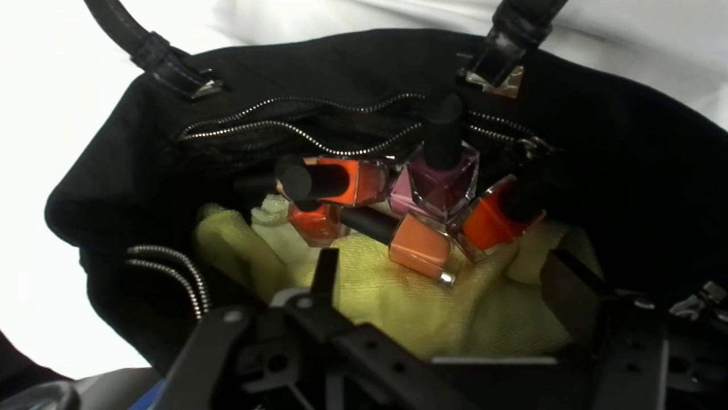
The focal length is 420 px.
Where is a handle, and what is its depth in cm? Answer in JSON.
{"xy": [157, 57], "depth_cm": 17.3}
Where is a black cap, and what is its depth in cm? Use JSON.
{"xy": [365, 220], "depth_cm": 25.0}
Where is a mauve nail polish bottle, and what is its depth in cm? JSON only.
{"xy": [443, 161], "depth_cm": 19.5}
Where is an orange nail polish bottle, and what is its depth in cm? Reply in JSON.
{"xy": [314, 220], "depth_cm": 24.6}
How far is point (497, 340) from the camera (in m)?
0.223
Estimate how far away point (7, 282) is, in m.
0.514
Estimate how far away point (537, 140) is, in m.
0.177
